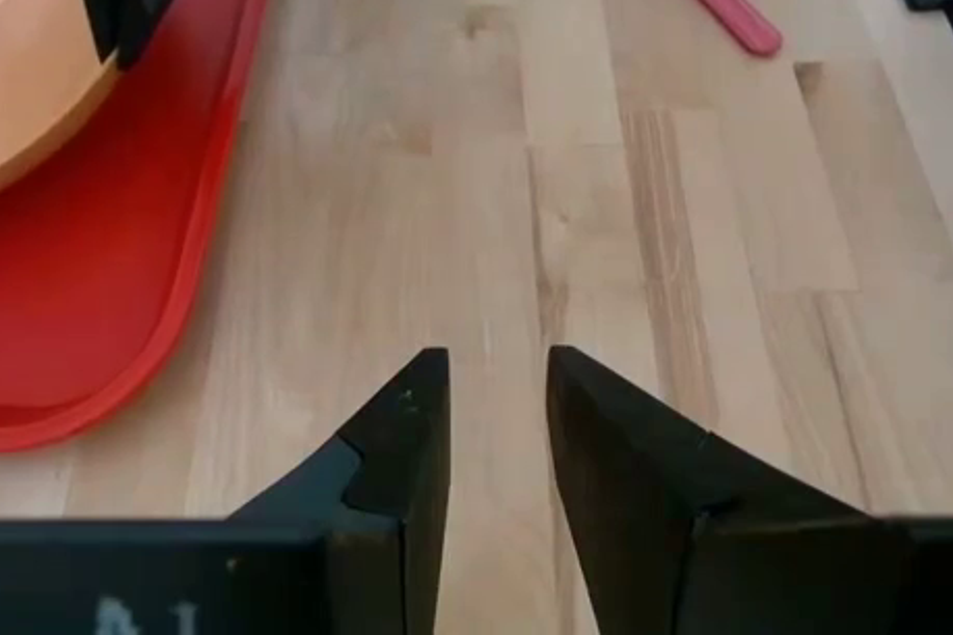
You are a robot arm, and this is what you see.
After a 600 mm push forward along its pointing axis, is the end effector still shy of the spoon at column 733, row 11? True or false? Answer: false
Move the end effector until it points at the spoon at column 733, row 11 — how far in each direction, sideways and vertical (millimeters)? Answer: 148 mm to the right, 63 mm up
